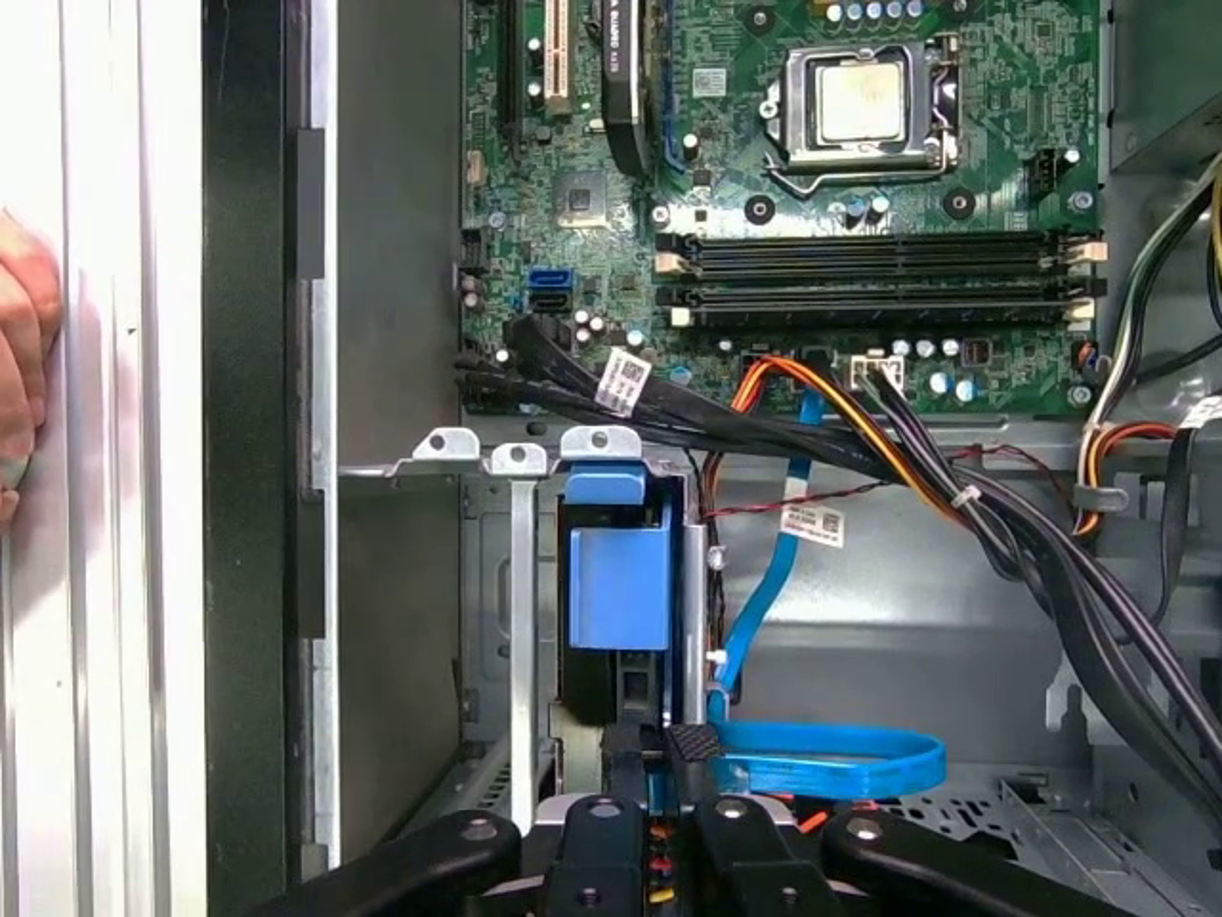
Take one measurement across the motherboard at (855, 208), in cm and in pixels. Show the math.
Real span ≈ 24.4 cm
Endpoints: (463, 208), (1096, 208)
Apparent span = 1096 − 463 = 633 px
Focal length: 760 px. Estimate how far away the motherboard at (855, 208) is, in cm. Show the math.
Depth = focal length × real span ÷ apparent span = 760 × 24.4 ÷ 633 = 29.3 cm
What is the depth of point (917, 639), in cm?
30.8
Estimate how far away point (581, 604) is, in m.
0.16
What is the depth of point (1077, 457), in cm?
27.2
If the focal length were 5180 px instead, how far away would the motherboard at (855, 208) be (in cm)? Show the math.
Depth = focal length × real span ÷ apparent span = 5180 × 24.4 ÷ 633 = 199.7 cm
